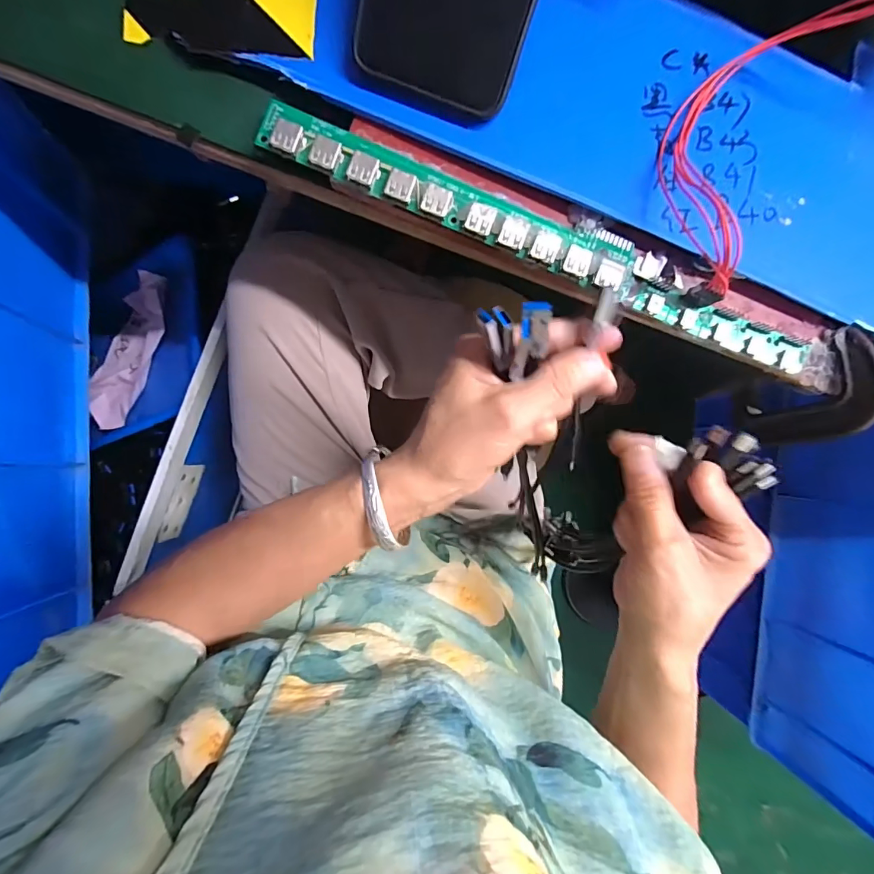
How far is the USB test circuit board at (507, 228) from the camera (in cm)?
22.4
